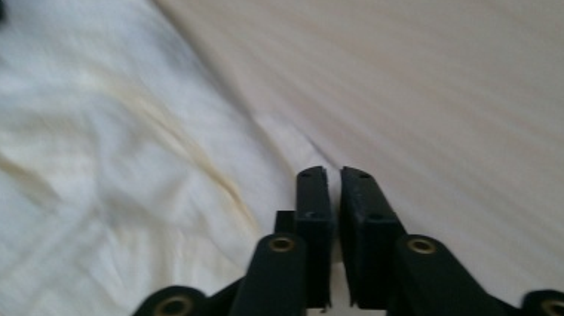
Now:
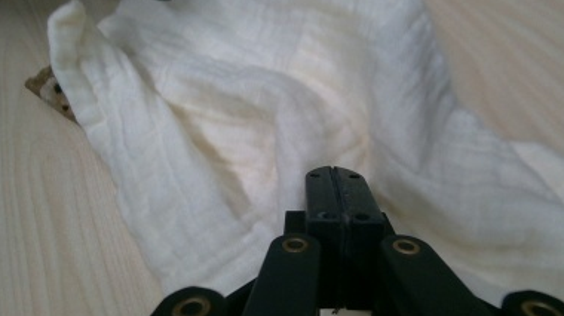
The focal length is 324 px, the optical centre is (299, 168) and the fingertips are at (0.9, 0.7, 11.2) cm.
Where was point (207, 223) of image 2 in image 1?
[7, 215]
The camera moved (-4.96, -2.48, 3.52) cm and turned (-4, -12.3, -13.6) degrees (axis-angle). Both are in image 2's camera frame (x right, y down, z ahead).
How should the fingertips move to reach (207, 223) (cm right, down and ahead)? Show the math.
Same point in image 1: (7, 215)
Lens distortion: small
With the camera's turn undone = (7, 215) rotated by (4, 12.3, 13.6) degrees = (114, 135)
Shift in x = 114 - 207 = -93 px
Pixels from centre = 114 - 299 = -185 px
Depth = (focal length · move right - pixels from centre · move ahead) / shift = (324 · (-4.96) - (-185) · 3.52) / (-93) = (-1607.04 - (-651.2)) / (-93) = -955.84 / (-93) = 10.3 cm
Right of the camera = (x - centre x) · depth / focal length = (207 - 299) · 10.3 / 324 = -2.9 cm
Down from the camera = (y - centre y) · depth / focal length = (223 - 168) · 10.3 / 324 = 1.7 cm
Offset = (right, down, depth) - fingertips = (-2.9, 1.7, 10.3) - (0.9, 0.7, 11.2) = (-3.8, 1.0, -0.9) cm
Would the fingertips close on that exact spot? maybe
